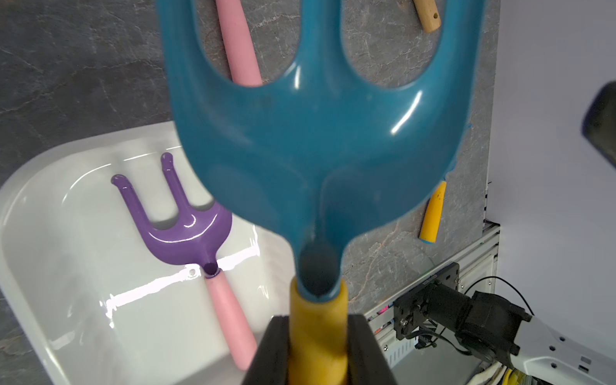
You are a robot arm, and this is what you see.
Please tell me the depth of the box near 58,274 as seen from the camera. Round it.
about 18 centimetres
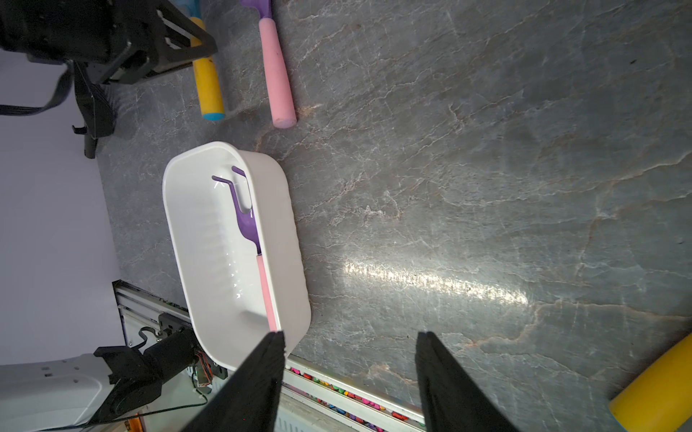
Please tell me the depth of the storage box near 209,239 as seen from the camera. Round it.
about 33 centimetres
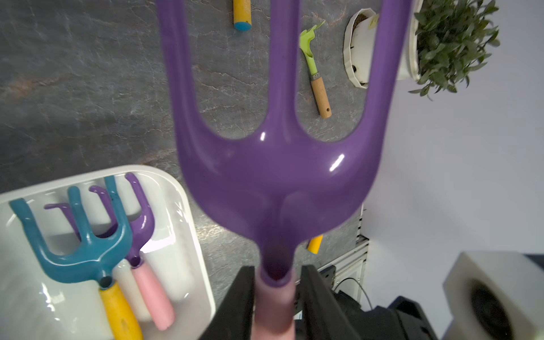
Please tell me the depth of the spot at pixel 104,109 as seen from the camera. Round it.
about 21 centimetres
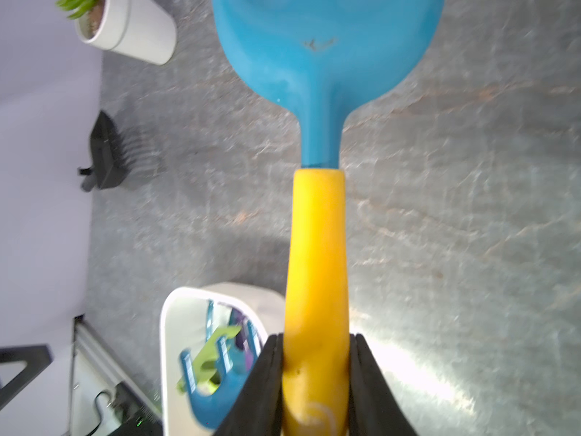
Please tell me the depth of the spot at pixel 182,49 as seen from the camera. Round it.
about 37 centimetres
